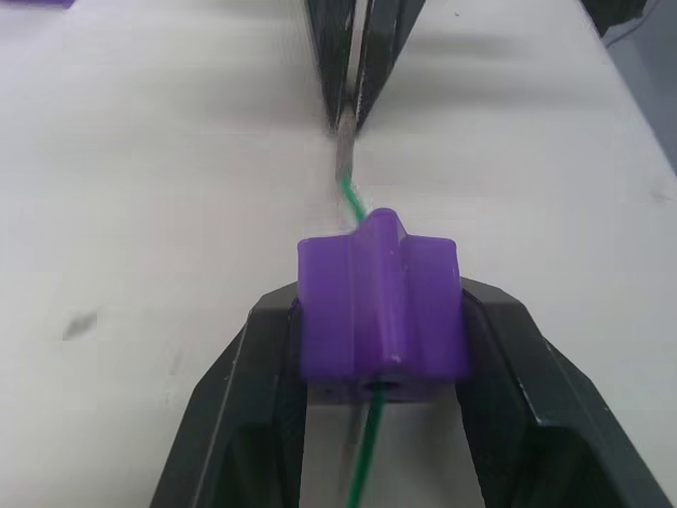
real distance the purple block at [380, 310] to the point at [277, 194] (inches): 2.2
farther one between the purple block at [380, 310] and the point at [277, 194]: point at [277, 194]
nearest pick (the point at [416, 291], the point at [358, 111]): point at [416, 291]
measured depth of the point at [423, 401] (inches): 3.4
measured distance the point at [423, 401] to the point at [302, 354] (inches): 1.2
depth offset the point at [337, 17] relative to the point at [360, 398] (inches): 1.1
